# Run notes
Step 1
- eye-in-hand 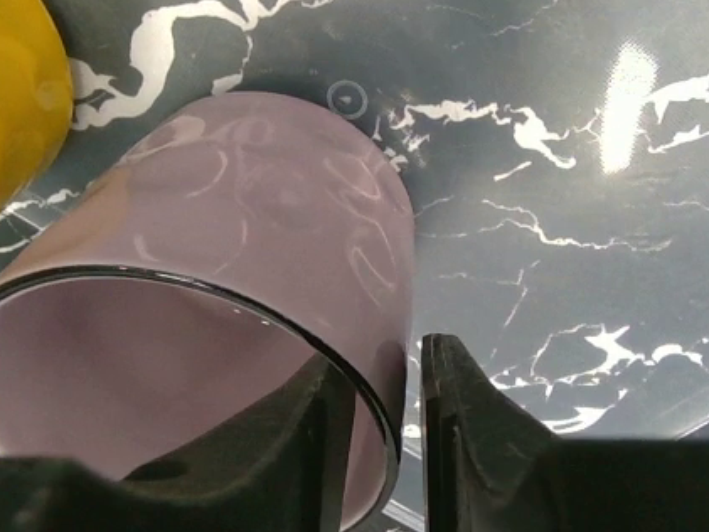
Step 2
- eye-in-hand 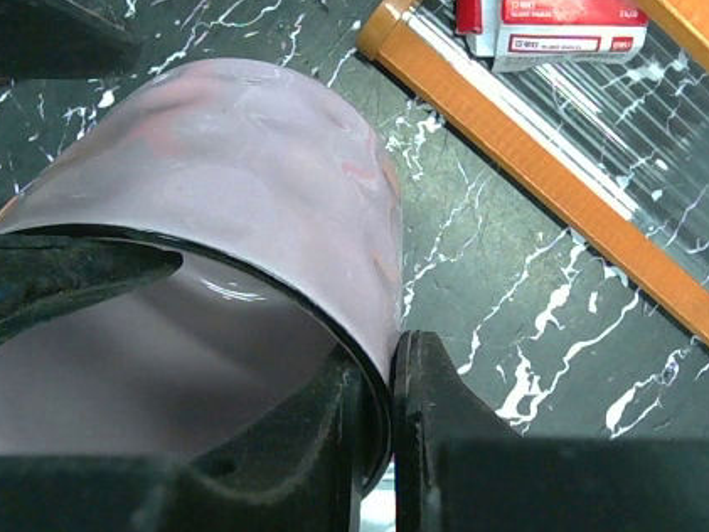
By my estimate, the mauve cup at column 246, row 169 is 123 mm from the camera.
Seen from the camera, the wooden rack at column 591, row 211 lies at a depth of 321 mm.
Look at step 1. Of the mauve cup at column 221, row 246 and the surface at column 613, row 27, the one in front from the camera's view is the mauve cup at column 221, row 246.
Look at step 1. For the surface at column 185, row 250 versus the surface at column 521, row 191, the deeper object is the surface at column 521, row 191.
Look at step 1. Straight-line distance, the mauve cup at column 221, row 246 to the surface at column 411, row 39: 79 mm.
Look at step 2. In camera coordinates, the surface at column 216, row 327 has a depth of 185 mm.
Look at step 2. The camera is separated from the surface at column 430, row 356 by 122 mm.
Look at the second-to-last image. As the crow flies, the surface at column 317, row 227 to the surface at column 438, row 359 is 39 mm.
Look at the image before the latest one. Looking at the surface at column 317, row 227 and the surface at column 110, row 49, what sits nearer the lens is the surface at column 317, row 227.
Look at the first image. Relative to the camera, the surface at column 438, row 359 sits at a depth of 120 mm.
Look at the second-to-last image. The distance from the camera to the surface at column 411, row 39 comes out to 168 mm.
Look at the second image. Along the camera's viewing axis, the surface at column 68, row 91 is 337 mm out.
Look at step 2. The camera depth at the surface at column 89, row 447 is 154 mm.
